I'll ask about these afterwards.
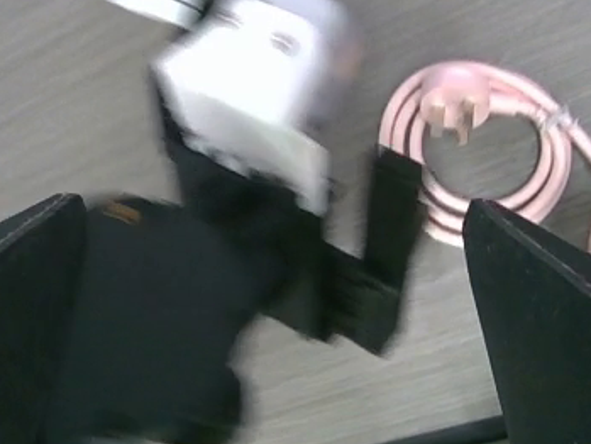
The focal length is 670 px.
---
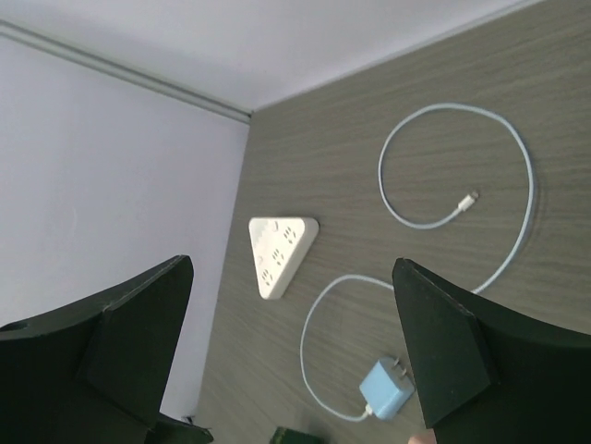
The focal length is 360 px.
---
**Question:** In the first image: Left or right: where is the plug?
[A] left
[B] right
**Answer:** B

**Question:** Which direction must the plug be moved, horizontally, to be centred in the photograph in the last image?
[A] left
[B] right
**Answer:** A

